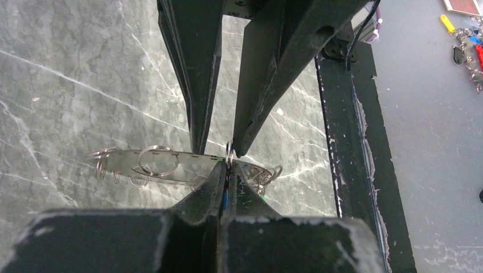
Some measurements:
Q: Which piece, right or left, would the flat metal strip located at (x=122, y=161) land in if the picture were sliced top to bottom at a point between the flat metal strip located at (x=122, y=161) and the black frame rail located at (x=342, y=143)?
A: left
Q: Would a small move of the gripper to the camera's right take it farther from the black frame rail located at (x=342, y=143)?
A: no
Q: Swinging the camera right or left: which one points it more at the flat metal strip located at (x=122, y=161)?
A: left
